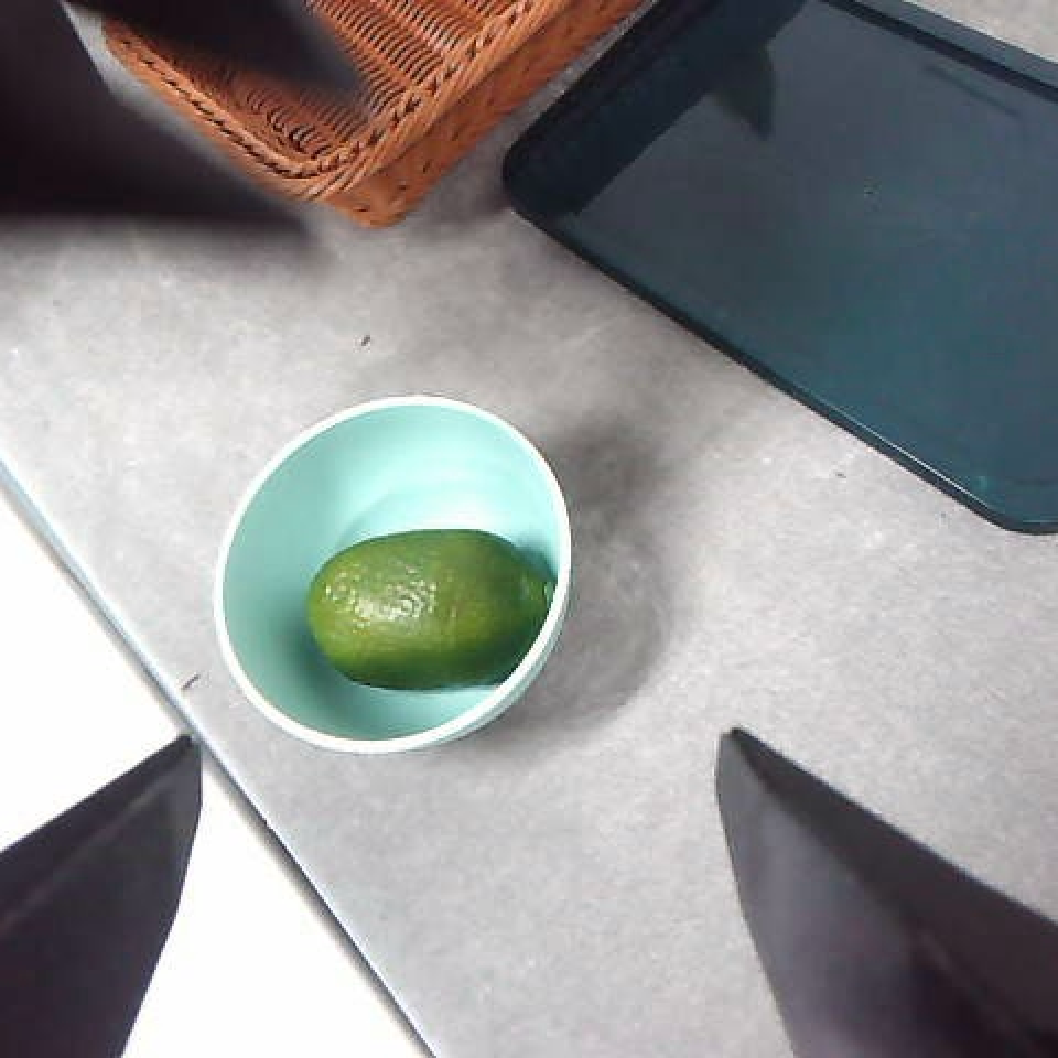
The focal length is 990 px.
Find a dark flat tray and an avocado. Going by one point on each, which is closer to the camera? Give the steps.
Dark flat tray: at (882, 245), depth ~ 36.8 cm
Avocado: at (430, 611), depth ~ 30.8 cm
Compare the depths: 30.8 < 36.8
Closer: avocado
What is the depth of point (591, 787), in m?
0.326
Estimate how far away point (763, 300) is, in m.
0.373
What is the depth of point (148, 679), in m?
0.390
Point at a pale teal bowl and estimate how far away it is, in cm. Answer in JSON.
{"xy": [289, 554], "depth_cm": 35.2}
